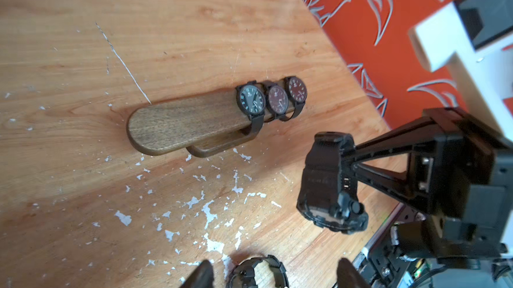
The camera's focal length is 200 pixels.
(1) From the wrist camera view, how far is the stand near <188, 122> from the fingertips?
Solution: Roughly 0.18 metres.
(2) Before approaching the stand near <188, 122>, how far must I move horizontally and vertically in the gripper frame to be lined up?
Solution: Left 0.10 metres and up 0.02 metres.
